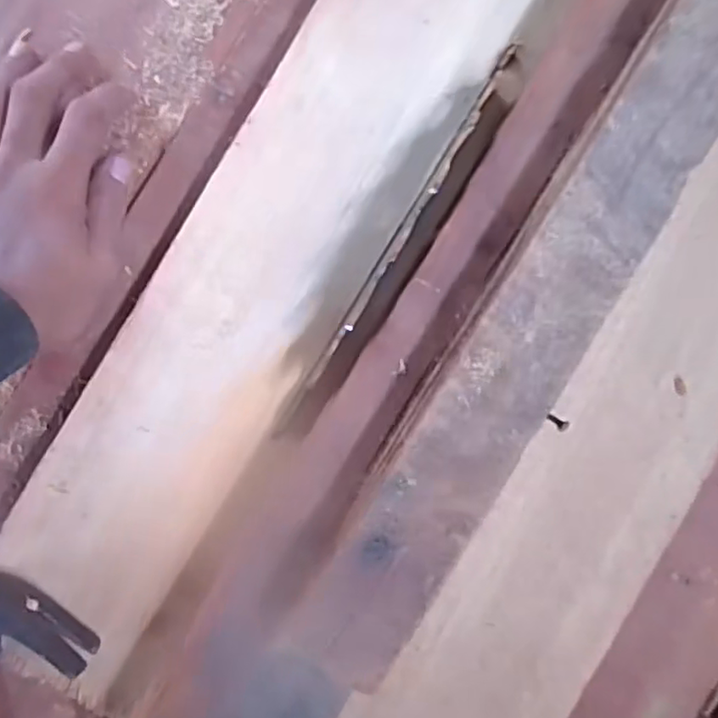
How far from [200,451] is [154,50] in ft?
0.737

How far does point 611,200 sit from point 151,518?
0.266 meters

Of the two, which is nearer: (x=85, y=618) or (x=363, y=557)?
(x=363, y=557)

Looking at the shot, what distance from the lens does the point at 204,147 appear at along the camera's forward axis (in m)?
0.334

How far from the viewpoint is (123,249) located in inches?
12.67

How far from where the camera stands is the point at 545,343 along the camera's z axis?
10.93 inches

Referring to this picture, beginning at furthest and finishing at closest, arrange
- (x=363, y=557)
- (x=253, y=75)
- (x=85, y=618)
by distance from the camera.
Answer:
(x=253, y=75), (x=85, y=618), (x=363, y=557)

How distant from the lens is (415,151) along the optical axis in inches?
12.91

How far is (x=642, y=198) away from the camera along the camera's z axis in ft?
0.934

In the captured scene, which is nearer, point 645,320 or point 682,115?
point 682,115

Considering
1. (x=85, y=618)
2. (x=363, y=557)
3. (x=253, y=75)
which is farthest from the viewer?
(x=253, y=75)

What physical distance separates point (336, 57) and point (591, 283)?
0.575ft

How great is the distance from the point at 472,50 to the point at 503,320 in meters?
0.155

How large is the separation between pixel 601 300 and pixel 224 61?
235 mm

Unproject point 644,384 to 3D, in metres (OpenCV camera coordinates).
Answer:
(0.147, 0.013, 0.350)

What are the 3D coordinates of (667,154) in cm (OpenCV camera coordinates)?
(13.0, -8.9, 28.7)

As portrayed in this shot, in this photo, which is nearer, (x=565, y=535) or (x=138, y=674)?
(x=138, y=674)

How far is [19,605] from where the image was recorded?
0.914ft

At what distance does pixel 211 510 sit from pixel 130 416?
0.212ft

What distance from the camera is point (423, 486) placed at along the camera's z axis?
267mm

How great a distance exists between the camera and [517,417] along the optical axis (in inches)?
10.82

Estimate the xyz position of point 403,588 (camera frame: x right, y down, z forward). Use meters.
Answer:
(0.016, 0.097, 0.267)

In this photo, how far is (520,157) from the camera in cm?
30.6
